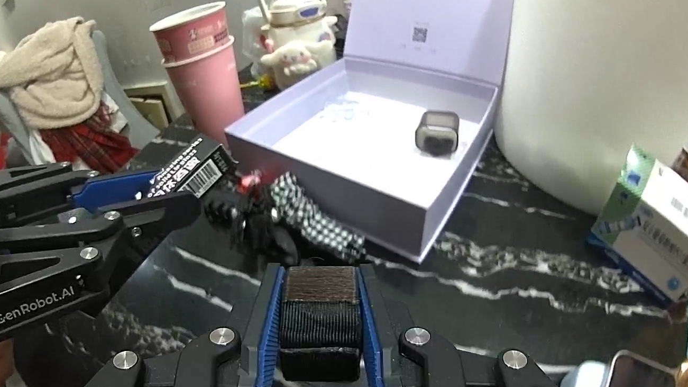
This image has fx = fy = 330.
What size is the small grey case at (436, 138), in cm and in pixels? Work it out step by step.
Physical size ≈ 4.9 cm
Edge pixels: (435, 156), (438, 110)
Size in the image = √((438 - 435)² + (156 - 110)²) = 46 px
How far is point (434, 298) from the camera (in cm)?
21.7
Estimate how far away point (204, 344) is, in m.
0.07
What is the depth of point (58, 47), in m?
0.66
